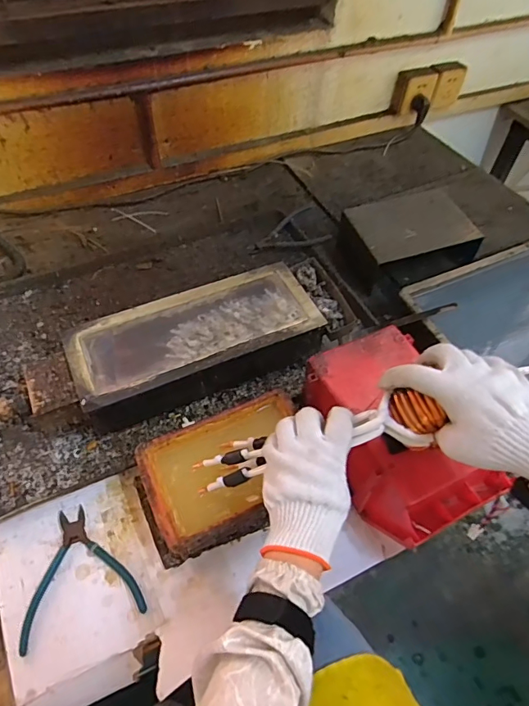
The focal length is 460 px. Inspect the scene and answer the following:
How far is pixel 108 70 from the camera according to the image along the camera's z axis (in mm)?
821

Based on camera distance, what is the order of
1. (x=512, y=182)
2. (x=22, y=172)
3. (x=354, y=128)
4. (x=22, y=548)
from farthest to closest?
(x=512, y=182), (x=354, y=128), (x=22, y=172), (x=22, y=548)

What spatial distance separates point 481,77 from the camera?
119.8 centimetres

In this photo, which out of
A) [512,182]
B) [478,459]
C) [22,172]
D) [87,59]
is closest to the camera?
[478,459]

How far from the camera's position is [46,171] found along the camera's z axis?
91.1cm

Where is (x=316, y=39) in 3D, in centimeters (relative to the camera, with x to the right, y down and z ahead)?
(10.7, -64.5, 94.4)

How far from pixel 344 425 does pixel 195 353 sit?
0.245 metres

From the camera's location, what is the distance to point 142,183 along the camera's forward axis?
986 millimetres

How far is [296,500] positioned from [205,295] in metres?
0.360

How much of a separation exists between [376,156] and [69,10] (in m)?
0.702

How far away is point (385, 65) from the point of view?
1.060m

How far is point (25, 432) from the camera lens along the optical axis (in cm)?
62.5

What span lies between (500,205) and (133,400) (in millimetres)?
890

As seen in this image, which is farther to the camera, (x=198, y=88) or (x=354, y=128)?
(x=354, y=128)

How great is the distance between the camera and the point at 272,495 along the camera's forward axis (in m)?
0.424

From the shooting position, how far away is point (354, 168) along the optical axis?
108.8 cm

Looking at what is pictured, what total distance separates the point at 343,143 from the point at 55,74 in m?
0.674

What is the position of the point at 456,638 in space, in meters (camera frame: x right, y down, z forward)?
(0.514, 0.763, 1.227)

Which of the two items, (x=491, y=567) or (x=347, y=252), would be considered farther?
(x=491, y=567)

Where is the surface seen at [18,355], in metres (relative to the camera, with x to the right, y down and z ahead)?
(-0.374, 0.004, 0.698)

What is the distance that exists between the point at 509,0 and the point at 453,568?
1.446 meters

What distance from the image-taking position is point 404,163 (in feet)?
3.647

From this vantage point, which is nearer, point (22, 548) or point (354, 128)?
point (22, 548)
